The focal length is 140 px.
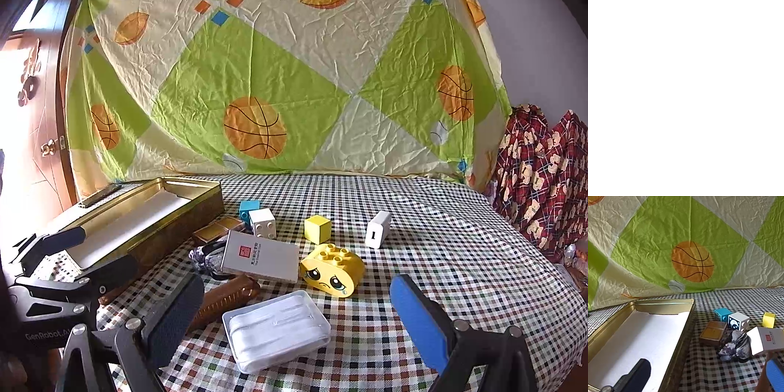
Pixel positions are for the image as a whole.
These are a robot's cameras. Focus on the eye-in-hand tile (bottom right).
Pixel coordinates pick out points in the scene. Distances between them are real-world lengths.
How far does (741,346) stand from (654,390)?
5.90 inches

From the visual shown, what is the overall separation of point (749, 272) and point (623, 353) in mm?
536

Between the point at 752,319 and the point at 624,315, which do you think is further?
the point at 624,315

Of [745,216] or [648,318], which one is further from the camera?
[745,216]

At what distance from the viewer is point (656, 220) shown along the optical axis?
445mm

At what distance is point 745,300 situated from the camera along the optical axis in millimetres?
455

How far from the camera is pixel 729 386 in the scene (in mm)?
155

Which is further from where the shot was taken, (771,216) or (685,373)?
(771,216)

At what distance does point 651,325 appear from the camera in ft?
1.122

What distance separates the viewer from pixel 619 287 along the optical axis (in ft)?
1.709

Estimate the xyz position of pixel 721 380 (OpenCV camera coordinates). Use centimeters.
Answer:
(4.8, 12.4, 16.7)

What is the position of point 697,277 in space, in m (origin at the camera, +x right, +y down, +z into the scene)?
(0.043, -0.064, 0.527)

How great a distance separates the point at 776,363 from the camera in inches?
3.07

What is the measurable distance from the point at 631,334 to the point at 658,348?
95mm

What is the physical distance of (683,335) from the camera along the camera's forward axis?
0.215 m

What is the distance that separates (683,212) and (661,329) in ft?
1.326

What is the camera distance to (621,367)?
205 millimetres
